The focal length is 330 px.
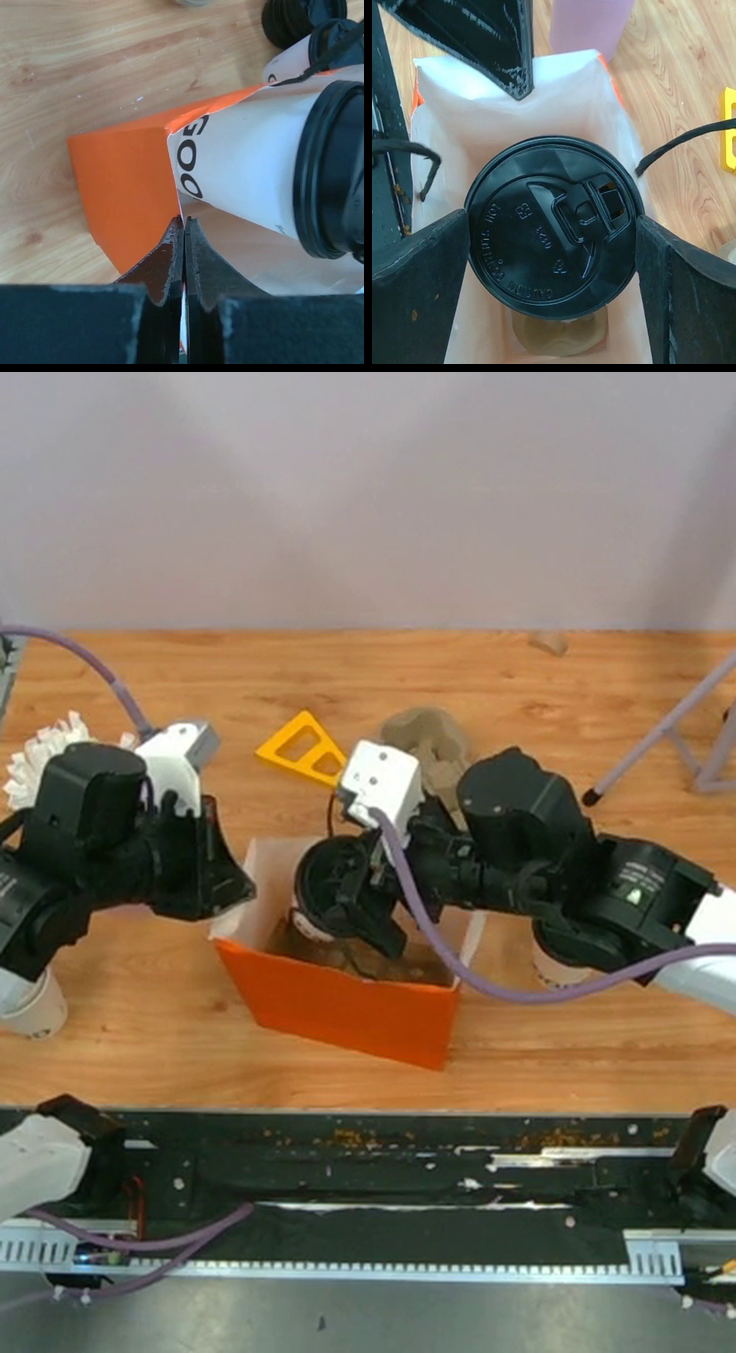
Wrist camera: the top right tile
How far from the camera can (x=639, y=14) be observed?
0.524 meters

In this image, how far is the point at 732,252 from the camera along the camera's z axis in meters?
0.362

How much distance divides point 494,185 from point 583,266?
5.4 centimetres

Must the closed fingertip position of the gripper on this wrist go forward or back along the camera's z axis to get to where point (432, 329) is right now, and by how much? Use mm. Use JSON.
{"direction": "back", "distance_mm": 41}

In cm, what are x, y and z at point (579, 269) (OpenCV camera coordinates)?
(1.1, 3.9, 14.3)

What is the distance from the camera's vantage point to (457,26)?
0.159 m

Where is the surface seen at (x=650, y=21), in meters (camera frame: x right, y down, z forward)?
(0.157, -0.262, 0.523)

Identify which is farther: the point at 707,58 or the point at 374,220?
the point at 707,58

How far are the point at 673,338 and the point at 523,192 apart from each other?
83 mm

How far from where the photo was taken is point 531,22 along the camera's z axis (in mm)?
164

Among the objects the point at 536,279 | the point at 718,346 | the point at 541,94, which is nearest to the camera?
the point at 718,346

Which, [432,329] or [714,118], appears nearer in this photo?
[432,329]

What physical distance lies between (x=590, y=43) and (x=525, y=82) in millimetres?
288

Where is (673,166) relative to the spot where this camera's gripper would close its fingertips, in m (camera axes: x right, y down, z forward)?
(0.174, -0.039, 0.312)

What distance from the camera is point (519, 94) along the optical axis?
0.622 ft

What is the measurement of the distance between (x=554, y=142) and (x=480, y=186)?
3.9 cm

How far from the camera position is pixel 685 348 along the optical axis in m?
0.082

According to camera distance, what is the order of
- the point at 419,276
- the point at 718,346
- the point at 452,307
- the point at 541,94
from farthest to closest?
the point at 541,94 > the point at 452,307 > the point at 419,276 > the point at 718,346

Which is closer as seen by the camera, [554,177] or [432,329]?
[432,329]

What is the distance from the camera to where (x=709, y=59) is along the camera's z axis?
1.685 feet

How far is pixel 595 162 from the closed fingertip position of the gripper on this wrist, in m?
0.033

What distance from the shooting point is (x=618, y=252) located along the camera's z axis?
0.459 feet

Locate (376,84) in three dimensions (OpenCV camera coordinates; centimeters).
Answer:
(-24.9, -13.8, 46.0)

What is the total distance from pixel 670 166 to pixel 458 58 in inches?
14.39

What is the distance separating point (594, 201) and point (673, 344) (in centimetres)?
6.4

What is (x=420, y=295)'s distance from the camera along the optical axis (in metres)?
0.099

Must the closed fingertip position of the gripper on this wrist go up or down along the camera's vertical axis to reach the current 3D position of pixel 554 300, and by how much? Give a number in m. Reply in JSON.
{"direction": "down", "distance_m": 0.036}
